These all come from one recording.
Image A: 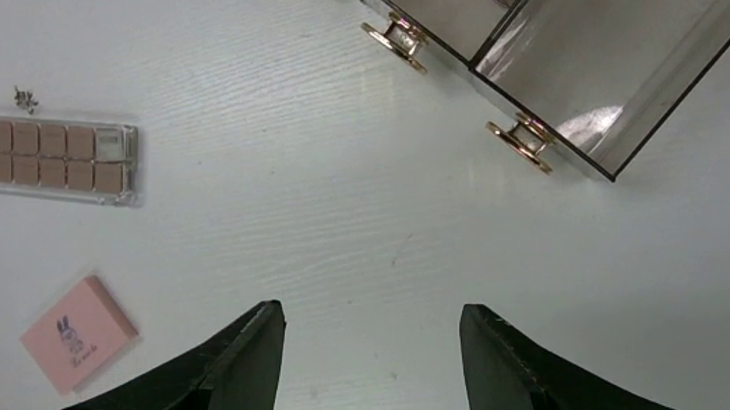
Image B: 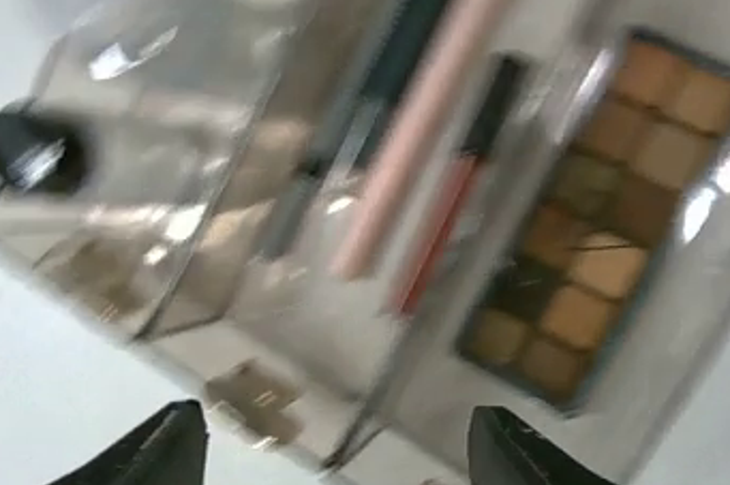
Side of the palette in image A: left.
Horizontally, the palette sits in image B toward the right.
